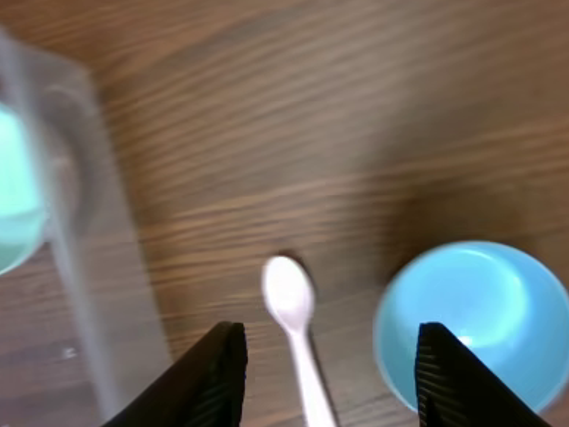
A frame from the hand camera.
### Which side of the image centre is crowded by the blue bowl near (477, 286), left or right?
Right.

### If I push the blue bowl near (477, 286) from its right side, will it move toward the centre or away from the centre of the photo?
Toward the centre.

